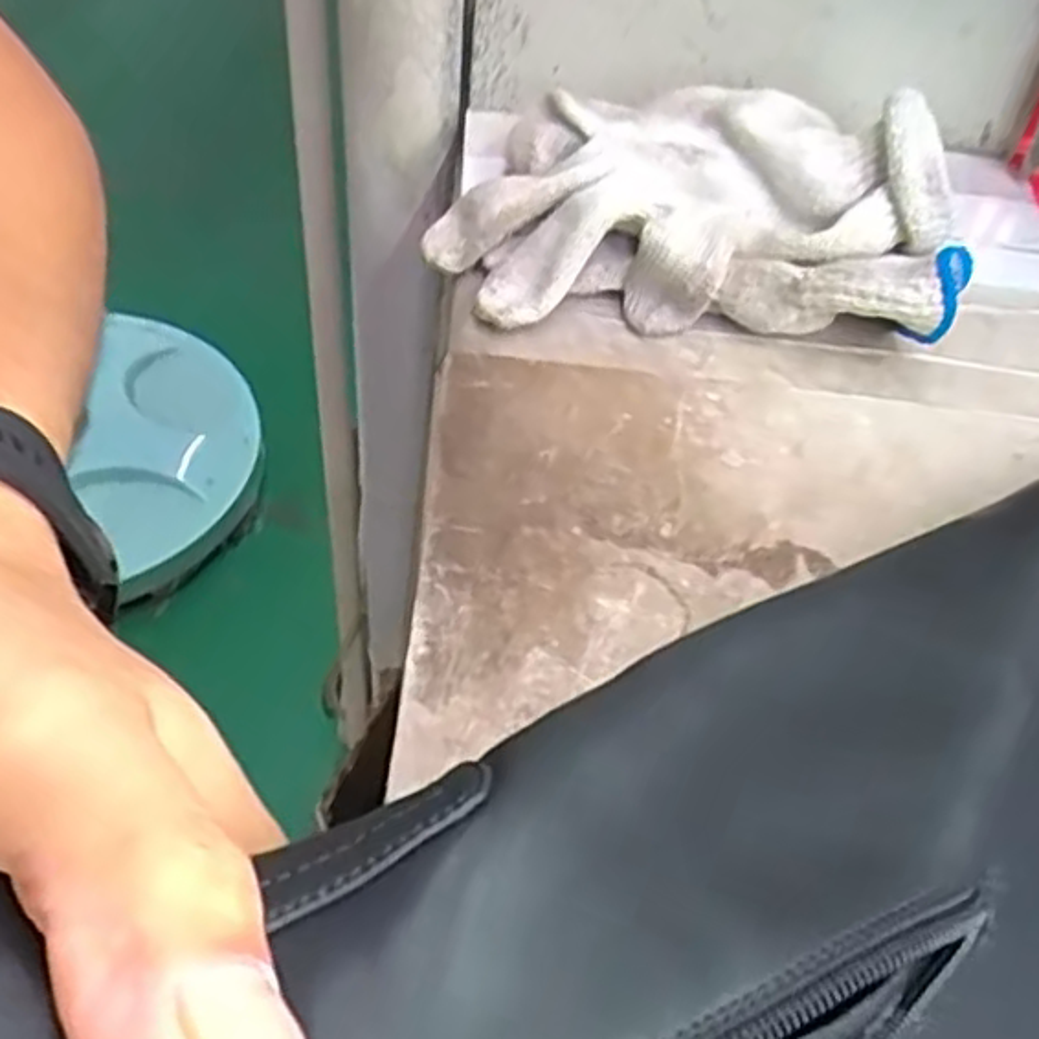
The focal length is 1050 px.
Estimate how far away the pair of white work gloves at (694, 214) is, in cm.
38.1
